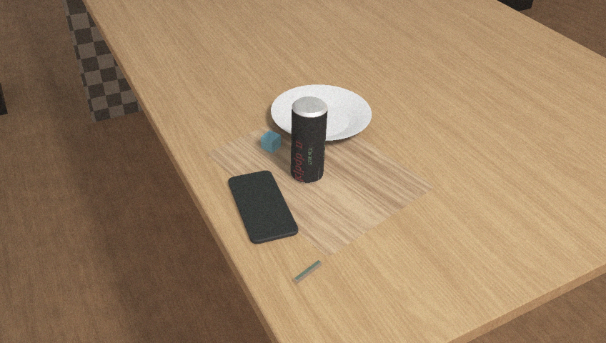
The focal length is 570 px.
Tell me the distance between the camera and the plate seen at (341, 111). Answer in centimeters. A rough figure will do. approx. 106cm
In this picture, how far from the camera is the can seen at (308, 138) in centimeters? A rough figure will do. approx. 84cm
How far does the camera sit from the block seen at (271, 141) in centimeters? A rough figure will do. approx. 95cm
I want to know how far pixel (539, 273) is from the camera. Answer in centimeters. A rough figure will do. approx. 77cm
